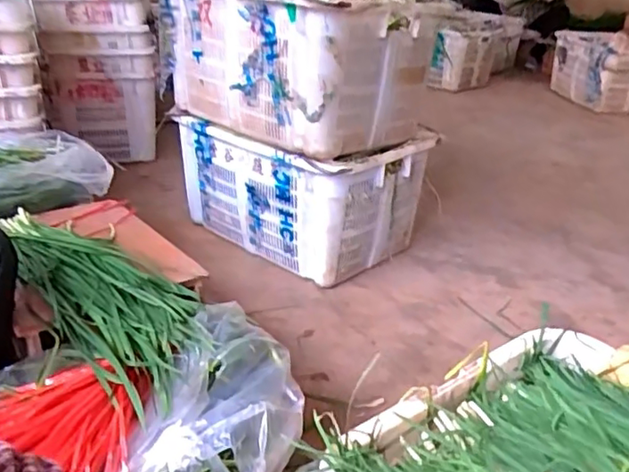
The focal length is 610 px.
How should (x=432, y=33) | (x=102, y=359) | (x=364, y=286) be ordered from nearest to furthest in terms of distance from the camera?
(x=102, y=359) → (x=432, y=33) → (x=364, y=286)

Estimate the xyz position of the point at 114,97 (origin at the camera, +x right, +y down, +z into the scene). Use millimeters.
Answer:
(-659, -455, 2044)

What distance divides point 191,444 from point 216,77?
95.4 centimetres

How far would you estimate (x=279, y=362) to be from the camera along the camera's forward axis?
3.086 feet

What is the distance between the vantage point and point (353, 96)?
1.378 meters

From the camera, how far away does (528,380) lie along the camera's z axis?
2.657ft

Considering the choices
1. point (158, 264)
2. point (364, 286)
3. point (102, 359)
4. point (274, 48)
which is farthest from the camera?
point (364, 286)

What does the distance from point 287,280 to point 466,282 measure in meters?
0.515

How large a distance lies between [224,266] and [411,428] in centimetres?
121.9

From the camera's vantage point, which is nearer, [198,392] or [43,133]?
[198,392]

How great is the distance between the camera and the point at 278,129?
1.425 metres

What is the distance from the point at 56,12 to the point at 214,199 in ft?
2.361

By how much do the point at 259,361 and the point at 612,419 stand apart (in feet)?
1.634

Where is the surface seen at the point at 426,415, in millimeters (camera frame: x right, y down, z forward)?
(132, 211, 703)

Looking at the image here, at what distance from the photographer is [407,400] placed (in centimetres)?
70.5

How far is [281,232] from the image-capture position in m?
1.639

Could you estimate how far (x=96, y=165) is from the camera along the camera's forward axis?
1447 mm

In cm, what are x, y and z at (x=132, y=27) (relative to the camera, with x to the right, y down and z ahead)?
(-54.7, -62.6, 187.4)

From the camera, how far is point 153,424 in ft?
2.657

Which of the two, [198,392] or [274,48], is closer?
[198,392]

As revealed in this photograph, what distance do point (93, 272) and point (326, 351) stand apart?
1.954 ft

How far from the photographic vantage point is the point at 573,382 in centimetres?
80.4

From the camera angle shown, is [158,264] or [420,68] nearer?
[158,264]
